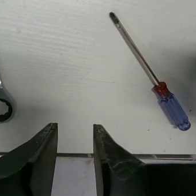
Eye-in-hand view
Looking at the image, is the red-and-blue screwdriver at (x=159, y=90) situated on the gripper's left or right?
right

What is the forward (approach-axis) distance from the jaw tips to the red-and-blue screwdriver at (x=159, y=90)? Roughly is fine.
0.10 metres

